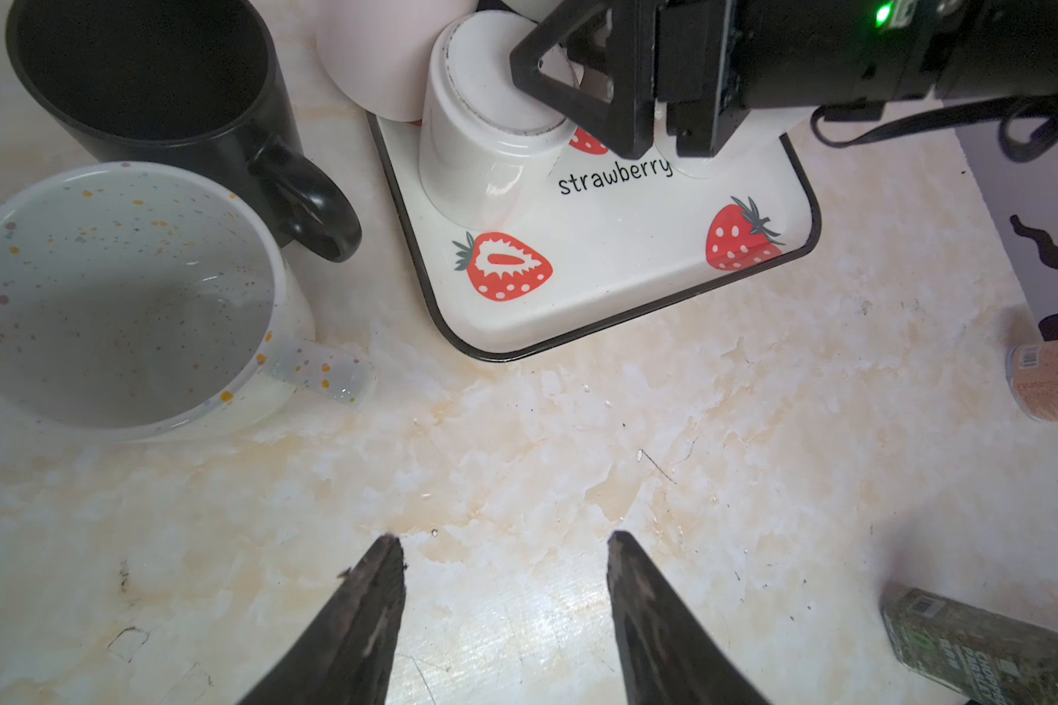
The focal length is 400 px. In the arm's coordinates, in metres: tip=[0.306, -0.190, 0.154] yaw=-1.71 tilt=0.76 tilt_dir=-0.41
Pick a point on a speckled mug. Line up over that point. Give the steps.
Speckled mug: pixel (113, 292)
Where the gripper would land: (433, 497)
Gap right in the picture ≈ -0.148 m
Gap up in the picture ≈ 0.087 m
Picture right, in the arm's axes = (cos(yaw), sin(yaw)) = (cos(-1.71), sin(-1.71)) = (-0.139, -0.990)
Picture up, in the arm's axes = (-sin(yaw), cos(yaw)) = (0.990, -0.139)
Move = gap right * picture right + gap up * picture up = -0.148 * (-0.139, -0.990) + 0.087 * (0.990, -0.139) = (0.107, 0.134) m
New position = tip + move = (0.306, -0.190) + (0.107, 0.134) = (0.413, -0.056) m
Length of the move = sqrt(0.107^2 + 0.134^2) = 0.171 m
Already lined up (within 0.02 m)? 0.171 >= 0.02, so no
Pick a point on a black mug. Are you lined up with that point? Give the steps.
Black mug: pixel (143, 80)
Where the gripper would land: (433, 497)
Gap right in the picture ≈ -0.145 m
Gap up in the picture ≈ 0.177 m
Picture right, in the arm's axes = (cos(yaw), sin(yaw)) = (cos(-1.71), sin(-1.71)) = (-0.139, -0.990)
Picture up, in the arm's axes = (-sin(yaw), cos(yaw)) = (0.990, -0.139)
Move = gap right * picture right + gap up * picture up = -0.145 * (-0.139, -0.990) + 0.177 * (0.990, -0.139) = (0.195, 0.119) m
New position = tip + move = (0.306, -0.190) + (0.195, 0.119) = (0.501, -0.071) m
Length of the move = sqrt(0.195^2 + 0.119^2) = 0.228 m
Lined up (within 0.02 m)? 0.228 >= 0.02, so no
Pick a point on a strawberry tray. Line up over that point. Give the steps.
Strawberry tray: pixel (602, 286)
Where the gripper would land: (433, 497)
Gap right in the picture ≈ 0.115 m
Gap up in the picture ≈ 0.131 m
Picture right, in the arm's axes = (cos(yaw), sin(yaw)) = (cos(-1.71), sin(-1.71)) = (-0.139, -0.990)
Picture up, in the arm's axes = (-sin(yaw), cos(yaw)) = (0.990, -0.139)
Move = gap right * picture right + gap up * picture up = 0.115 * (-0.139, -0.990) + 0.131 * (0.990, -0.139) = (0.114, -0.132) m
New position = tip + move = (0.306, -0.190) + (0.114, -0.132) = (0.420, -0.322) m
Length of the move = sqrt(0.114^2 + (-0.132)^2) = 0.174 m
Already lined up (within 0.02 m)? 0.174 >= 0.02, so no
